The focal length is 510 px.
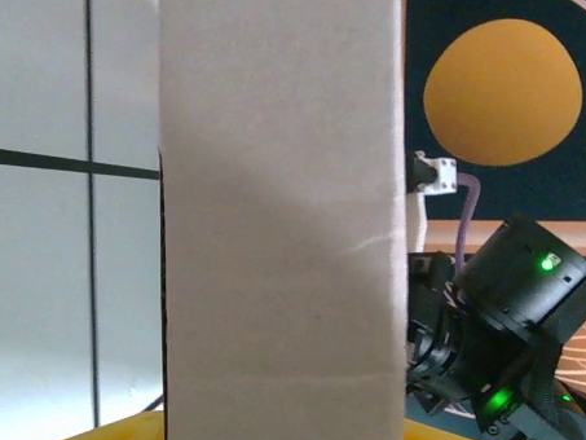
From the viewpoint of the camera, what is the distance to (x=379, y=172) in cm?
6.5

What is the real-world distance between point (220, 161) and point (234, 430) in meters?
0.03

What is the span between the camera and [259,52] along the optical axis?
0.07 m

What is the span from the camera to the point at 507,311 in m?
0.31

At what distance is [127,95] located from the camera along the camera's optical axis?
0.635ft

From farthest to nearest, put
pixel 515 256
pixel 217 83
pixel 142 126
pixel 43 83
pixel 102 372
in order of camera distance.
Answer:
pixel 515 256
pixel 142 126
pixel 102 372
pixel 43 83
pixel 217 83

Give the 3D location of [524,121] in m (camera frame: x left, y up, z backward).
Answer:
(-0.284, 0.121, -0.656)

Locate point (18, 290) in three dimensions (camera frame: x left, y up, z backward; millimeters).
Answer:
(76, -19, -135)

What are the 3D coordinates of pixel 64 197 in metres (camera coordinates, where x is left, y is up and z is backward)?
(0.071, 0.007, -0.155)

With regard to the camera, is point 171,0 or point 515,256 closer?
point 171,0

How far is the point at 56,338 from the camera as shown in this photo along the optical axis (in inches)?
5.96

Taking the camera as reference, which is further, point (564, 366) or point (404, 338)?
point (564, 366)

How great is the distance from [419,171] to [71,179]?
0.21 m

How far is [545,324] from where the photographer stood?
12.08 inches

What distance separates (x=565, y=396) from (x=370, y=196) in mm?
338

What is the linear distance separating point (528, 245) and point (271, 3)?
284 mm

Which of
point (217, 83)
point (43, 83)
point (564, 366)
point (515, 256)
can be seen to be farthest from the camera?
point (564, 366)

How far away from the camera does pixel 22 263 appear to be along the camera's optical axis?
0.14 metres

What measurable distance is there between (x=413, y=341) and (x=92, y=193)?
0.18 metres

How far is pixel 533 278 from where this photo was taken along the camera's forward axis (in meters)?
0.30

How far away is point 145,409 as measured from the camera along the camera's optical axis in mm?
208

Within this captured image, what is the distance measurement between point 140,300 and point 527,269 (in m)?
0.22

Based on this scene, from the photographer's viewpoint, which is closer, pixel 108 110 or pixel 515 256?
pixel 108 110
